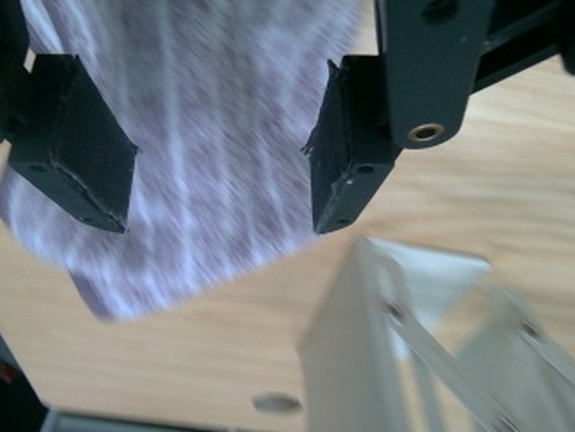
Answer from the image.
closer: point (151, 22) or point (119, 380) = point (151, 22)
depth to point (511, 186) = 0.20 m
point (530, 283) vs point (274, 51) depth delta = 0.10 m
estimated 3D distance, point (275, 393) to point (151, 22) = 0.34 m
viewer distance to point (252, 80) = 0.15 m
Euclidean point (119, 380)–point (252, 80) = 0.33 m
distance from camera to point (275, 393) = 0.37 m
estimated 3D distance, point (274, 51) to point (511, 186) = 0.13 m
